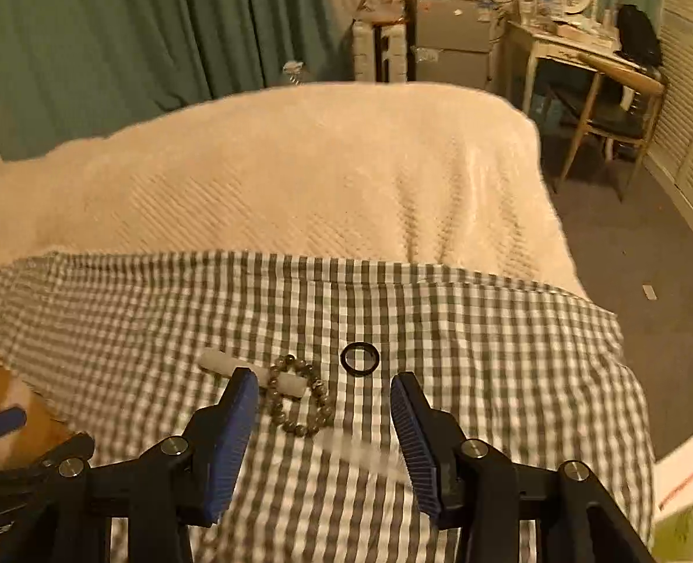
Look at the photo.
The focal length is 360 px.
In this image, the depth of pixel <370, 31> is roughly 140.4 cm.
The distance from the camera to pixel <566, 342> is 32.8 cm.
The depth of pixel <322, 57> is 183.7 cm.
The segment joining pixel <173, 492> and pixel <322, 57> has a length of 224.3 cm.
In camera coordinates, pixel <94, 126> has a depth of 116.0 cm.
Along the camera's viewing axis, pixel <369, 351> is 36.7 cm out.
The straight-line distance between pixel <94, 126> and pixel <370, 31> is 132.1 cm.
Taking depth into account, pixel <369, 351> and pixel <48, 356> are 44.0 cm apart.
